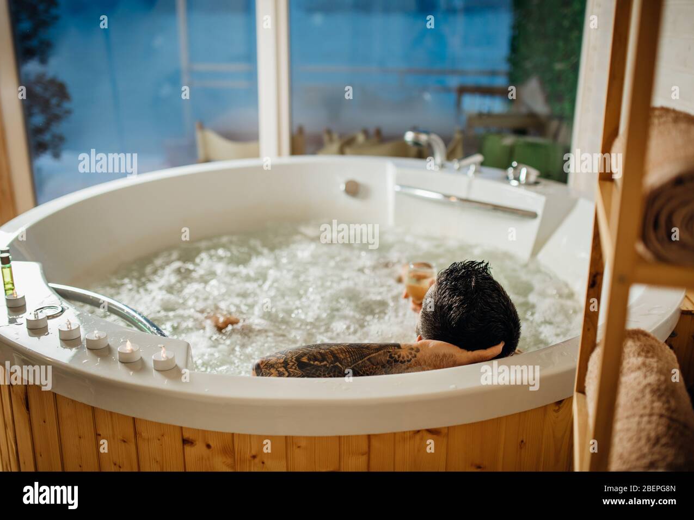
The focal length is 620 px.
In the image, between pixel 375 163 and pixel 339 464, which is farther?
pixel 375 163

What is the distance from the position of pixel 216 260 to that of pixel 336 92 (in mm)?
1587

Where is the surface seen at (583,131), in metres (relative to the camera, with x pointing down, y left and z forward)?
(-0.64, -1.17, 3.08)

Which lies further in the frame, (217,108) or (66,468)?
(217,108)

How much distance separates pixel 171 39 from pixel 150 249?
168 cm

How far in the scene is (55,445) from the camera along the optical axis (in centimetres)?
118

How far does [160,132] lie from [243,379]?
310 centimetres

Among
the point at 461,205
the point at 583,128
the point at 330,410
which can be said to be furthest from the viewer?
the point at 583,128

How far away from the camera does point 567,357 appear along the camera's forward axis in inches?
46.1

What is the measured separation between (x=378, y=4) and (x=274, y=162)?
1.15m

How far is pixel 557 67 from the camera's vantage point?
3195mm

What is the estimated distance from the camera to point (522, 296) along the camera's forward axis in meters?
2.07

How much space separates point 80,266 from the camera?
7.00 ft

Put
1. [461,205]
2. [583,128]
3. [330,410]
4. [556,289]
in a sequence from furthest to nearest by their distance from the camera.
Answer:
1. [583,128]
2. [461,205]
3. [556,289]
4. [330,410]

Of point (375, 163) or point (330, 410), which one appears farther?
point (375, 163)

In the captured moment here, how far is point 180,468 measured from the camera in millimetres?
1109

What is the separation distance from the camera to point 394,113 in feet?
11.7

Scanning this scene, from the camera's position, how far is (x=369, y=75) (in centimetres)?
349

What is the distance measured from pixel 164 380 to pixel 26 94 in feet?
9.92

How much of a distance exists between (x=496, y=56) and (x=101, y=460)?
2.90m

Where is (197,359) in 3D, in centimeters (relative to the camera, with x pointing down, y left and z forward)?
(25, 38, 159)

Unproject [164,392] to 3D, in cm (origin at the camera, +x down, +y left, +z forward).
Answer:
(22, 31, 105)

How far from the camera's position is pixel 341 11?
3402 millimetres
